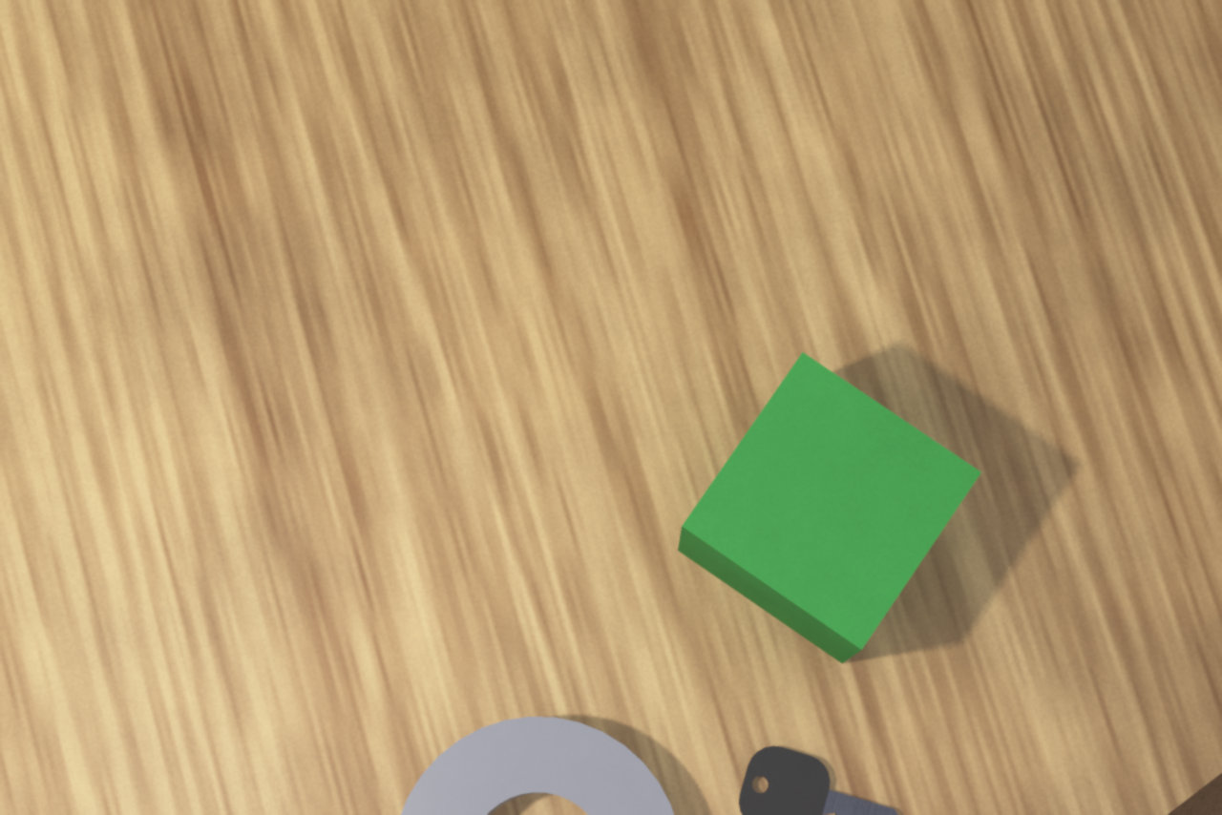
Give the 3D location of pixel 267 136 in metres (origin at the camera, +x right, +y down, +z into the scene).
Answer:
(-0.086, -0.068, 0.567)

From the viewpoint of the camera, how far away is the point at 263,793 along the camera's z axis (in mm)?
539

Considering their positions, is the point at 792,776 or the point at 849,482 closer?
the point at 849,482

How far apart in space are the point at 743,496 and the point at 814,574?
2.3 centimetres

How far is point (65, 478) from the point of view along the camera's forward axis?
1.813ft

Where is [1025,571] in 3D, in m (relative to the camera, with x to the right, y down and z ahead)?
(0.100, 0.040, 0.546)

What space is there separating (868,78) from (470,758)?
196 millimetres

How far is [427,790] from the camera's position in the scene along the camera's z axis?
520 millimetres

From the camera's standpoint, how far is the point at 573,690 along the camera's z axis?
1.779 feet

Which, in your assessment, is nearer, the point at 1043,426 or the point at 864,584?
the point at 864,584

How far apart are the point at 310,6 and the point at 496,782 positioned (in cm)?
20.2

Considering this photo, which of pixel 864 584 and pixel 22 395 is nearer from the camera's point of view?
pixel 864 584

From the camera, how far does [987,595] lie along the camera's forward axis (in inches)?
21.47

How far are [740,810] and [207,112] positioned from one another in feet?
0.71

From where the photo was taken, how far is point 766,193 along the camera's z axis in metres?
0.56

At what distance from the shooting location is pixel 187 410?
1.822 ft

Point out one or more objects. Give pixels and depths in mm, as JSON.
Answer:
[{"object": "block", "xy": [826, 509], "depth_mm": 501}]

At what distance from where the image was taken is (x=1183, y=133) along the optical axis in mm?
565
